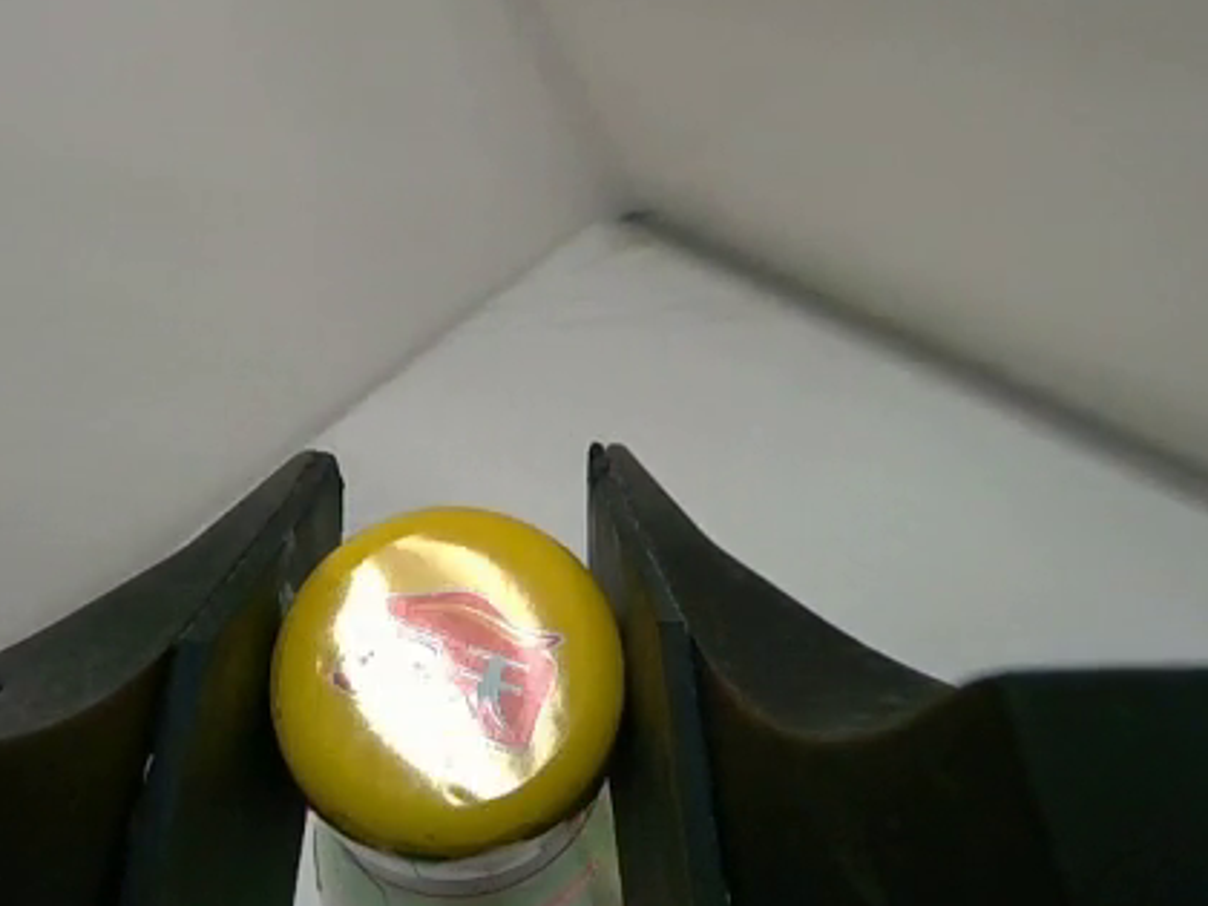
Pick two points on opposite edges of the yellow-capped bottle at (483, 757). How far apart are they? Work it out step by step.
Physical size ≈ 2.8 cm
Edges: (286, 757), (605, 757)
Apparent size = 605 − 286 = 319 px
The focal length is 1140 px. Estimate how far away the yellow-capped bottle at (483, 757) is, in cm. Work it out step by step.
Depth = focal length × physical size / apparent size = 1140 × 2.8 / 319 = 10.0 cm
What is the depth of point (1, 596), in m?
0.846
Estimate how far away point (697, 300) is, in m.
0.814
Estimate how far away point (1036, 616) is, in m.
0.527
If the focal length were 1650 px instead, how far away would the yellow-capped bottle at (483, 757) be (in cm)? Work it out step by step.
Depth = focal length × physical size / apparent size = 1650 × 2.8 / 319 = 14.5 cm
